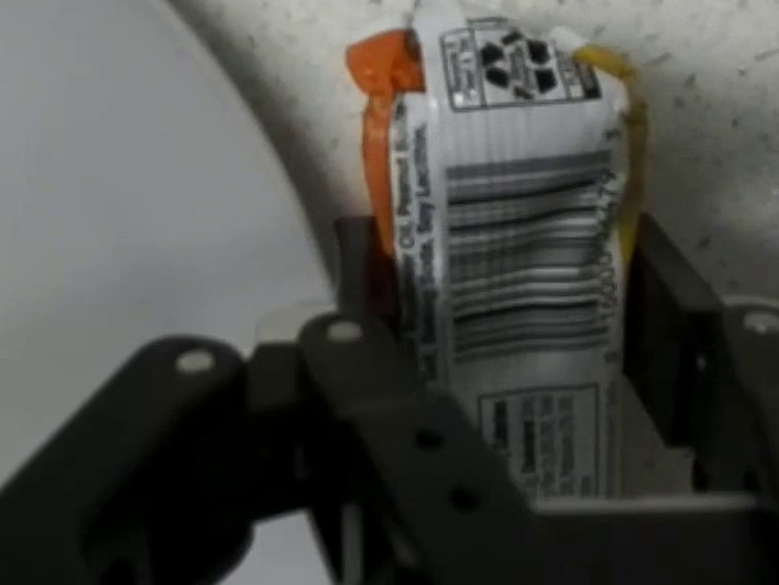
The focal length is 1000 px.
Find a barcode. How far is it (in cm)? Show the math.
Position in the image: (527, 206)
Opposite edges: (448, 259), (610, 250)
Size in pixels = √((610 − 448)² + (259 − 250)²) = 162 px
Physical size ≈ 2.4 cm
Depth = focal length × physical size / size in pixels = 1000 × 2.4 / 162 = 14.8 cm
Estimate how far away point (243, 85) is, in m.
0.187
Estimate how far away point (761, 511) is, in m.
0.094
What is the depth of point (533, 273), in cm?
15.1
